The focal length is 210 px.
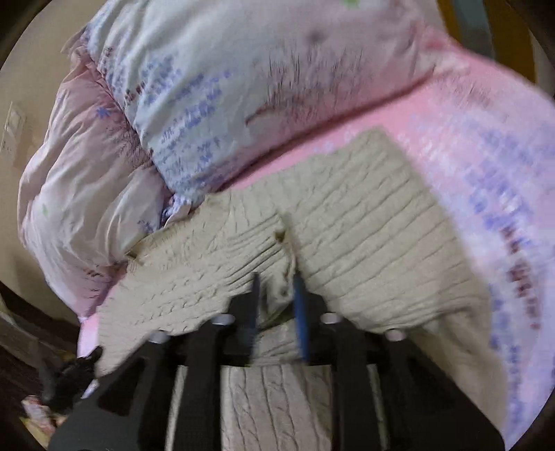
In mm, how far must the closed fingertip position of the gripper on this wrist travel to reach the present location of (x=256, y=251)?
36

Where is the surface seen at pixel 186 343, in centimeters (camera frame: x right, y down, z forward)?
(-3.5, 4.5, 6.9)

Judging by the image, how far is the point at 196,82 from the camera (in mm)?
159

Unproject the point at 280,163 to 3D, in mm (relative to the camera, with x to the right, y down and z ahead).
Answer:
(5, -65, 212)

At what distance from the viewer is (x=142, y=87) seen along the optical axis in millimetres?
166

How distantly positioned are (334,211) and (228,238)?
100mm

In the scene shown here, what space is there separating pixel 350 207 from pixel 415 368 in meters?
0.10

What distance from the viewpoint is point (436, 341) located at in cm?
7.0

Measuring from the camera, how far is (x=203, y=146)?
0.20 m

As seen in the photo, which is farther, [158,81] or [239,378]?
[158,81]

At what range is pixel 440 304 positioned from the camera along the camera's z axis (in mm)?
70

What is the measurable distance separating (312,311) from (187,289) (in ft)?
0.47

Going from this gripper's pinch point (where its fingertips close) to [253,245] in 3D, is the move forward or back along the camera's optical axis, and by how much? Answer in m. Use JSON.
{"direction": "forward", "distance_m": 0.033}

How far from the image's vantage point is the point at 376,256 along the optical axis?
101mm

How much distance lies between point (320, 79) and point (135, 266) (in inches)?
13.48

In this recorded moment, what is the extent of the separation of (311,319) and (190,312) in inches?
5.11

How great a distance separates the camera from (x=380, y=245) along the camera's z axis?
0.10 m

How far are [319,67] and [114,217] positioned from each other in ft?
1.02

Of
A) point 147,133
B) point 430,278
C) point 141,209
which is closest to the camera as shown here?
point 430,278

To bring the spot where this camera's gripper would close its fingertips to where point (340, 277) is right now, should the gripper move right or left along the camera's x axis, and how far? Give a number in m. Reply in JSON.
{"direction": "right", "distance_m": 0.033}

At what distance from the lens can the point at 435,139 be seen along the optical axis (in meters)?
0.13

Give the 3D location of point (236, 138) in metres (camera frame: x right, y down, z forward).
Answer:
(-0.039, -0.087, 0.198)

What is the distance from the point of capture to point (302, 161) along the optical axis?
190mm

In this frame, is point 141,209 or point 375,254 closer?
point 375,254

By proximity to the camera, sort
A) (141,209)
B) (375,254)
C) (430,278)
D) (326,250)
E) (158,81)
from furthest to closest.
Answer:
1. (141,209)
2. (158,81)
3. (326,250)
4. (375,254)
5. (430,278)

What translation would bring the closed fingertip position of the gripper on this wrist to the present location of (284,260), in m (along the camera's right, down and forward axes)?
(0.004, -0.015, 0.006)
